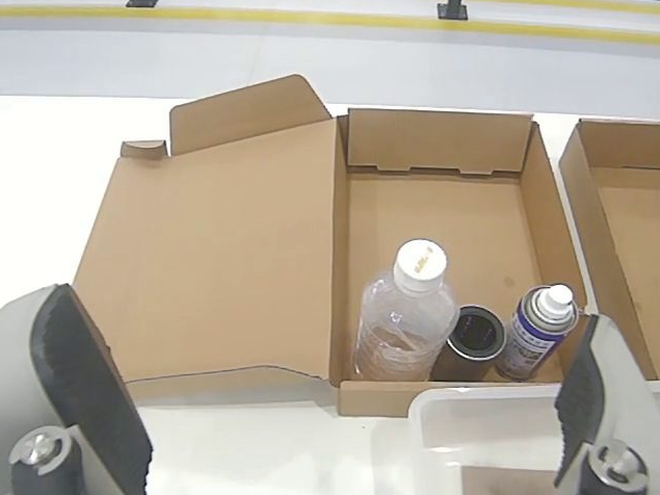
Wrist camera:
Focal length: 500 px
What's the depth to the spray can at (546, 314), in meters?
0.369m
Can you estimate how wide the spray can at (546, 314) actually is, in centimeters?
4.0cm
